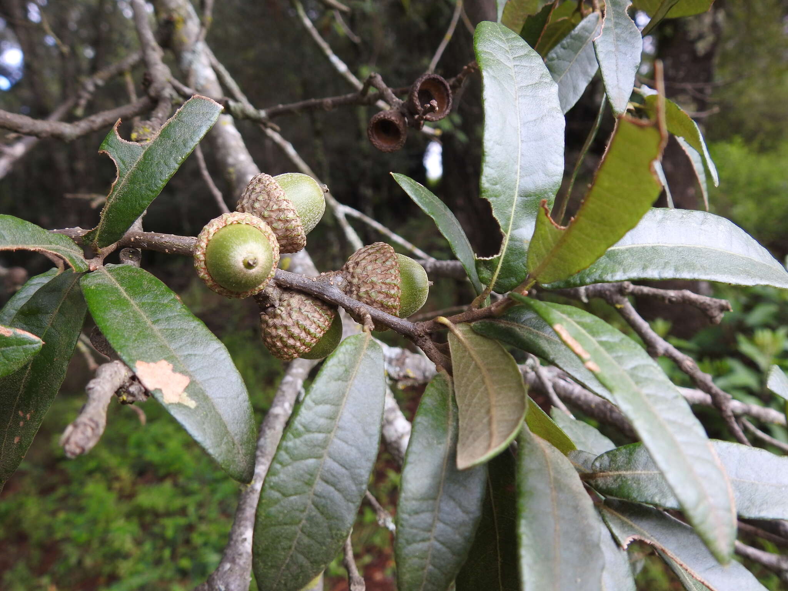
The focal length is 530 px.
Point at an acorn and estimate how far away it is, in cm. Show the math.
Pixel: (385, 281)
Endpoints: (345, 263), (426, 299)
Span in the image = √((426 − 345)² + (299 − 263)²) = 89 px
Actual span ≈ 1.9 cm
Distance = focal length × actual span ÷ span in the image = 530 × 1.9 ÷ 89 = 11.3 cm
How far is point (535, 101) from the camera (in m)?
0.101
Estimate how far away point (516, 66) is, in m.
0.103
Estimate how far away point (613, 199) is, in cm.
7.1
